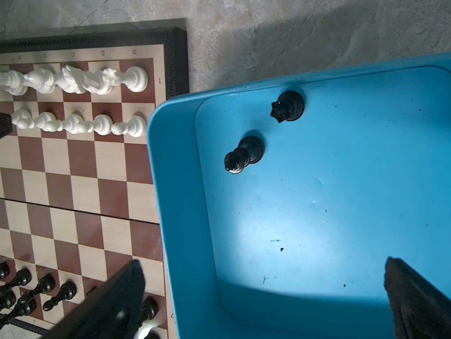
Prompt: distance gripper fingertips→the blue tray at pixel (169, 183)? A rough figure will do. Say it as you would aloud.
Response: nine centimetres

